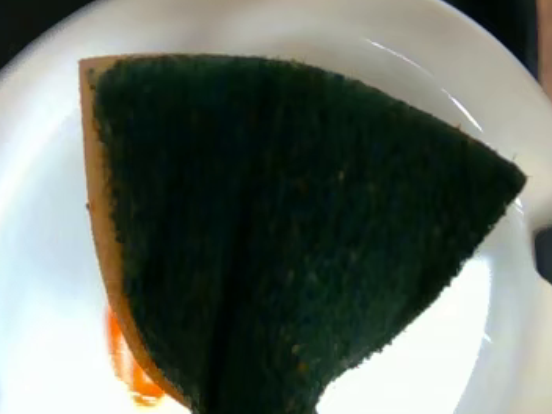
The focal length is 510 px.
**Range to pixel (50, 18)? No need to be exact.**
5 inches

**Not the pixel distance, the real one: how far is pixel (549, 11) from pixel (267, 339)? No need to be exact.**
8 inches

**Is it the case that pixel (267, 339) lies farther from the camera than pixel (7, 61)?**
No

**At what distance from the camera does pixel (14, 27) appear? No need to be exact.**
5 inches

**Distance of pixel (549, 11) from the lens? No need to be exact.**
8 inches

